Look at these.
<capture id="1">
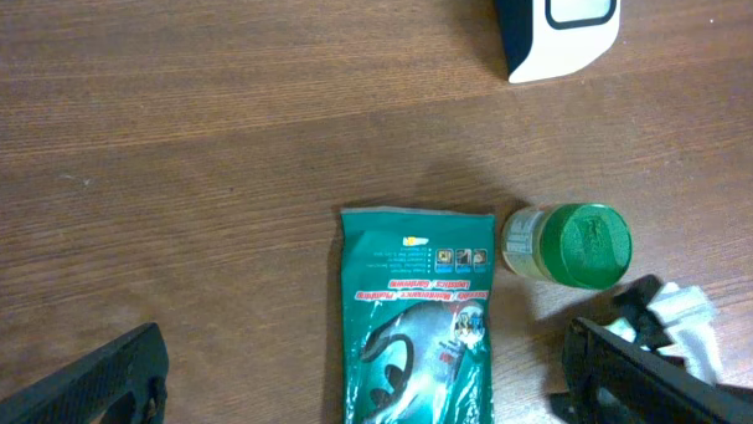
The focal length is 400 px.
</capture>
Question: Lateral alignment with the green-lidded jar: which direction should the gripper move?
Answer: Right

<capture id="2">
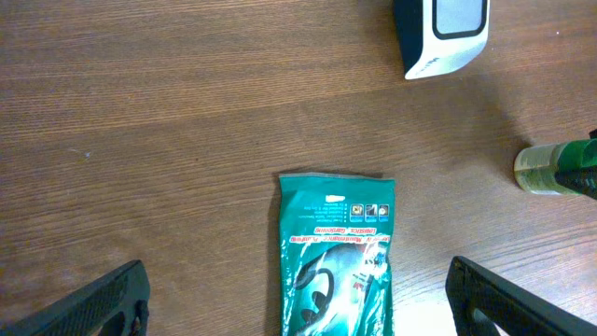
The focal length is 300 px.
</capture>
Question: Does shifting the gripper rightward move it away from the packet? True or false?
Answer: False

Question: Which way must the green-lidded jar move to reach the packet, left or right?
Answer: Left

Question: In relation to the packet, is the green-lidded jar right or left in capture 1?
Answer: Right

